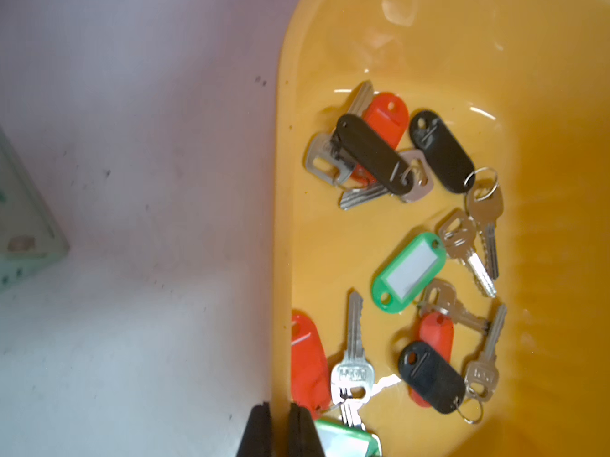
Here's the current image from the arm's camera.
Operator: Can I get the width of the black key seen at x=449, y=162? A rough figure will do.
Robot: I'd estimate 2cm.
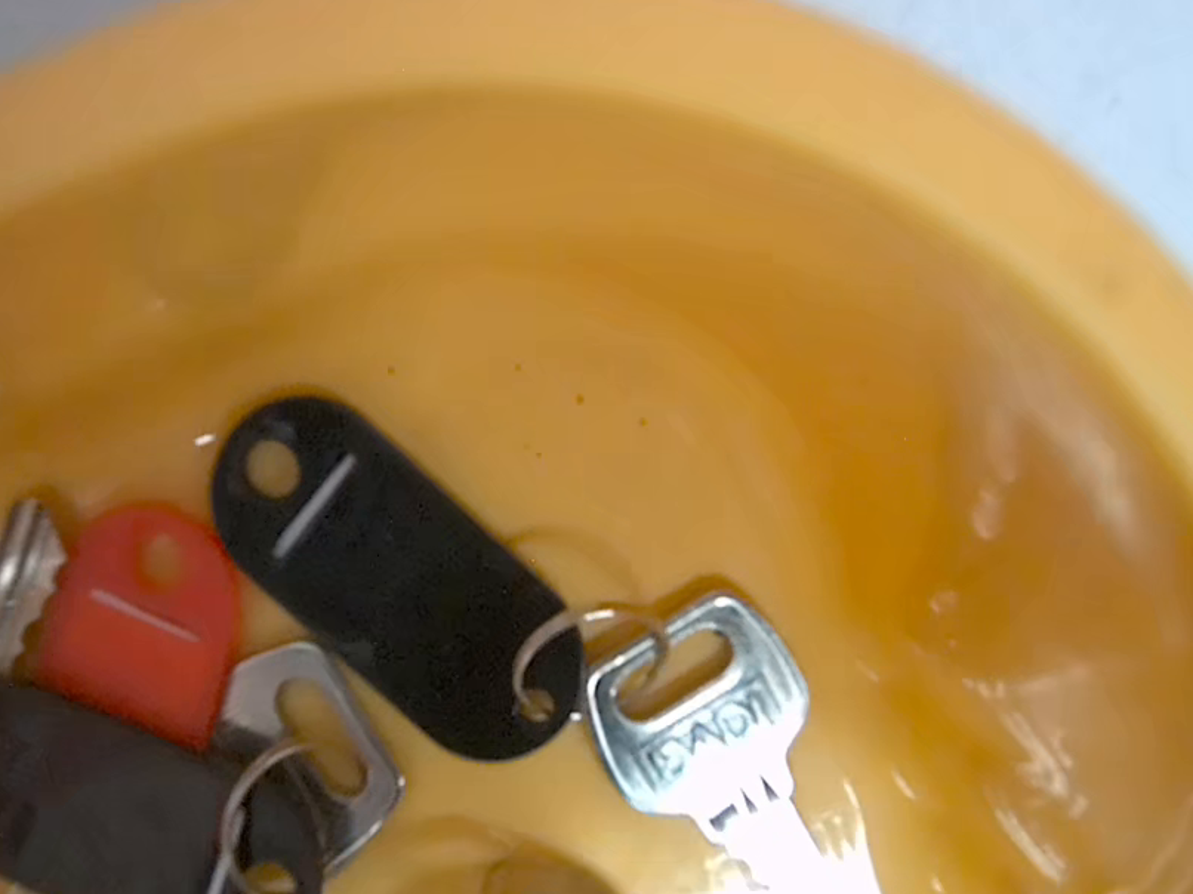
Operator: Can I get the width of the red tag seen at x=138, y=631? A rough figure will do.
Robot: I'd estimate 2cm.
